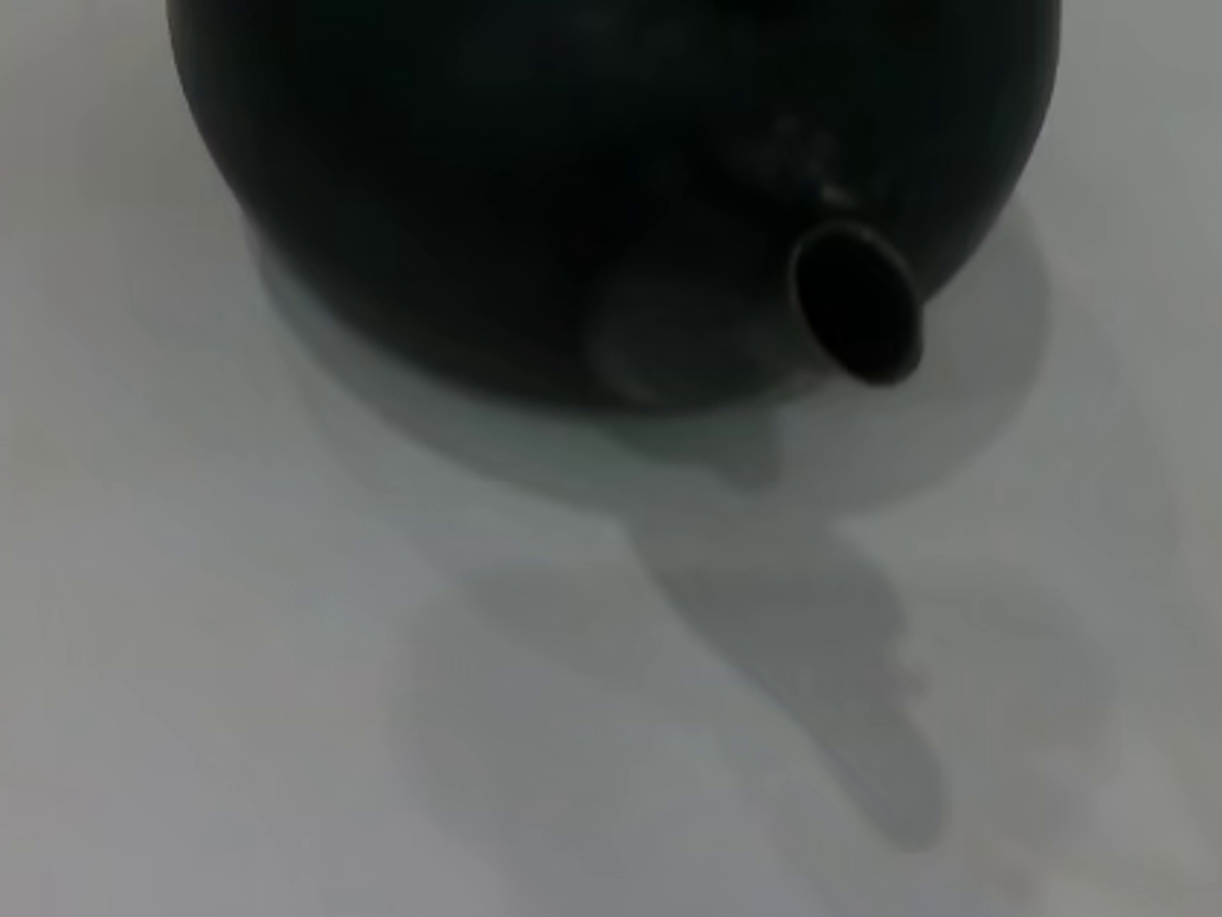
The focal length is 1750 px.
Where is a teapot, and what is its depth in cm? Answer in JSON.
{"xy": [622, 65], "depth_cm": 20.3}
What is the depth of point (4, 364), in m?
0.250
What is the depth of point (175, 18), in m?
0.240
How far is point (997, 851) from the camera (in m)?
0.233
